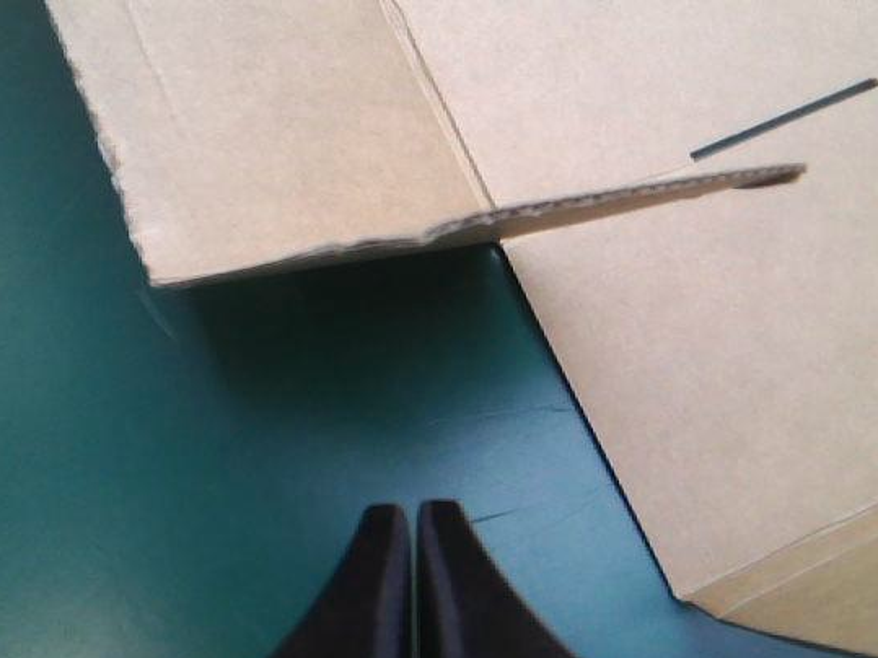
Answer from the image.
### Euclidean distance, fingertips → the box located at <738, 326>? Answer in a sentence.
The straight-line distance between the gripper tips and the box located at <738, 326> is 131 millimetres.

